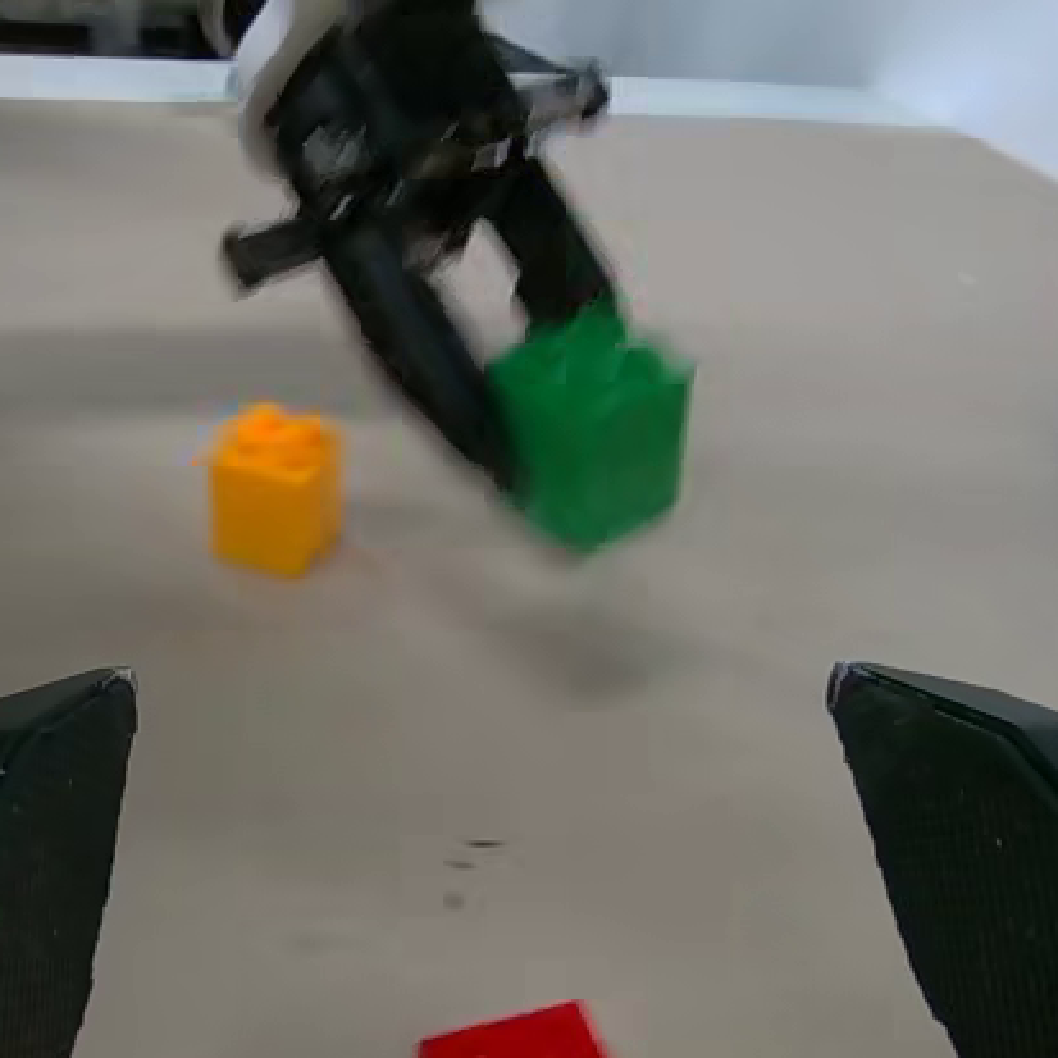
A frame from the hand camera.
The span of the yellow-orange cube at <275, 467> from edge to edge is 3.7 cm.
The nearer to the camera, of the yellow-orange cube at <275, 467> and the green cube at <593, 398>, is the green cube.
